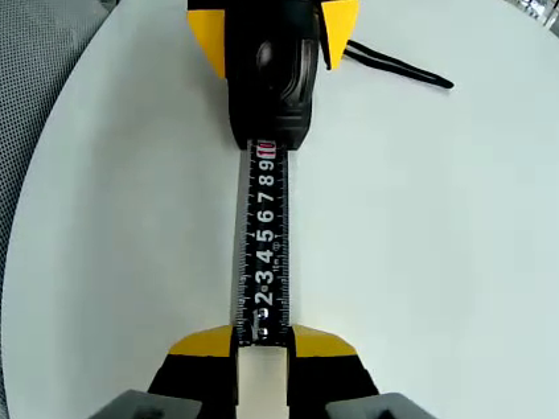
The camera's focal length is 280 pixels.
Ignore everything else; how wide is the tape measure located at [262, 323], in centimeters? Reply in plain English.
2.2 cm
The tape measure located at [262, 323] — depth, in centimeters? Reply in plain English.
Somewhere near 11.5 cm.
